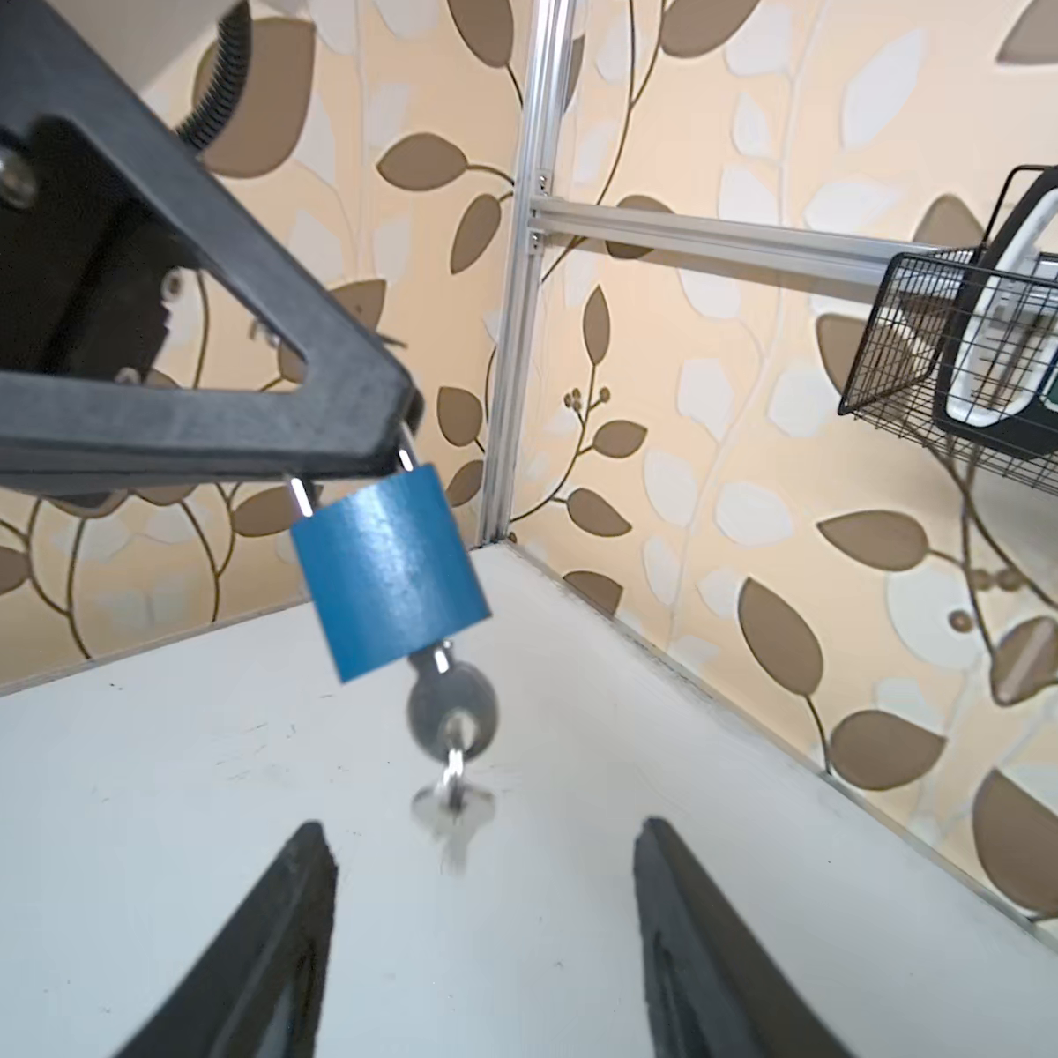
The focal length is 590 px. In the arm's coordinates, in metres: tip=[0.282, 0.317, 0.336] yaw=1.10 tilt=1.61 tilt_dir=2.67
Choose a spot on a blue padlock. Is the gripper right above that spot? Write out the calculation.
Blue padlock: at (393, 571)
Going straight down, the gripper lands at: (480, 853)
Error right in the image ≈ -0.017 m
Error up in the image ≈ 0.012 m
Image right, in the arm's axes = (cos(yaw), sin(yaw)) = (cos(1.10), sin(1.10)) = (0.454, 0.891)
Image up, in the arm's axes = (-sin(yaw), cos(yaw)) = (-0.891, 0.454)
Move = error right * image right + error up * image up = -0.017 * (0.454, 0.891) + 0.012 * (-0.891, 0.454) = (-0.018, -0.010) m
New position = tip + move = (0.282, 0.317) + (-0.018, -0.010) = (0.264, 0.307) m
Length of the move = sqrt((-0.018)^2 + (-0.010)^2) = 0.021 m
Lined up (within 0.02 m)? 0.021 >= 0.02, so no
